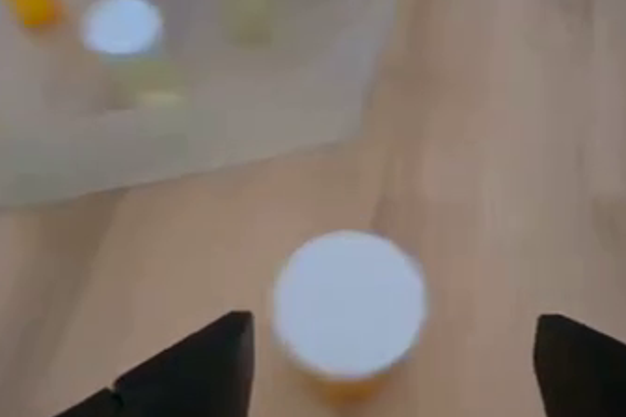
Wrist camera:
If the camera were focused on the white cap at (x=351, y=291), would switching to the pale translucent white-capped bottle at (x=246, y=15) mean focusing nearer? no
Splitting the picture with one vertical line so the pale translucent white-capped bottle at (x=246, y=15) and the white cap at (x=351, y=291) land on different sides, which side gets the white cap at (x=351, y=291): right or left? right
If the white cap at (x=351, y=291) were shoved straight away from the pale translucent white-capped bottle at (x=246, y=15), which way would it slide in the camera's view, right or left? right
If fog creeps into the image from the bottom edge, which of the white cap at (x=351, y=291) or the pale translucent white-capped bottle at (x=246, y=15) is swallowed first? the white cap
